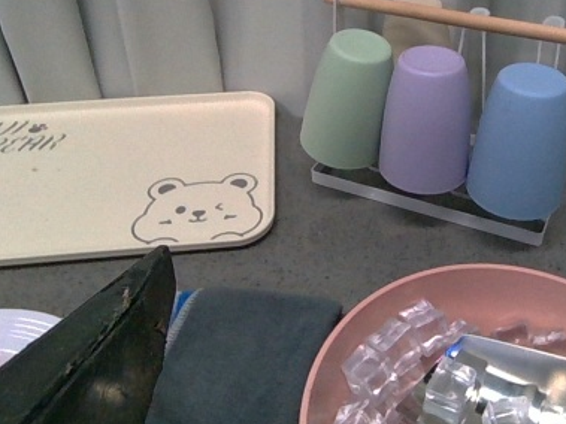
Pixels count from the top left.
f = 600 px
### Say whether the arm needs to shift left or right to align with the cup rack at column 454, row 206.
right

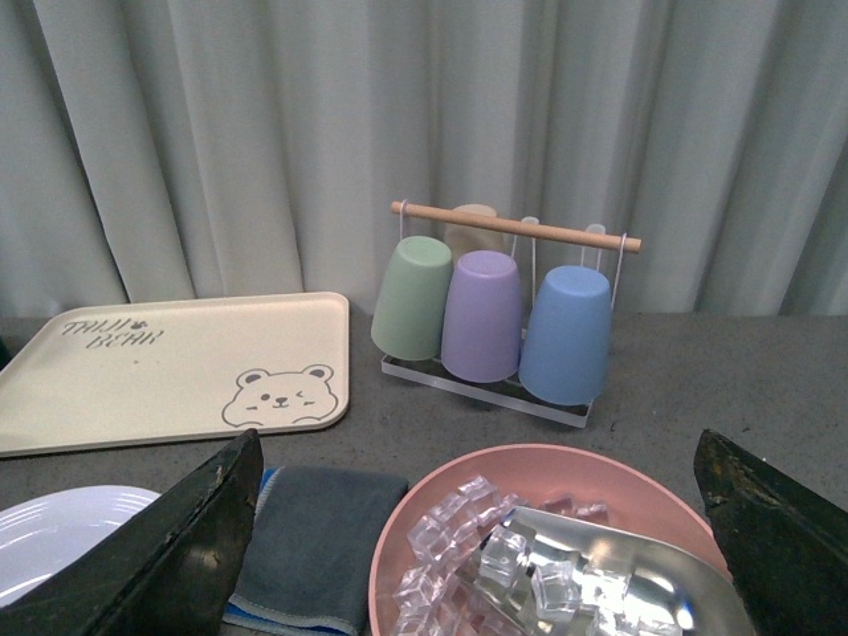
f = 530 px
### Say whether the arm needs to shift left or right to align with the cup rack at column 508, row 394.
right

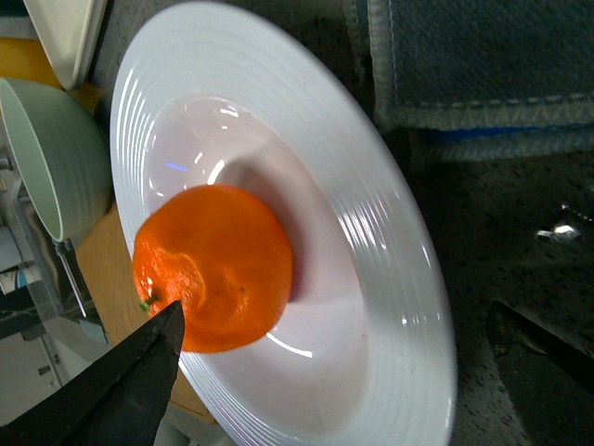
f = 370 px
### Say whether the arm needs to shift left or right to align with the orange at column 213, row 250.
left

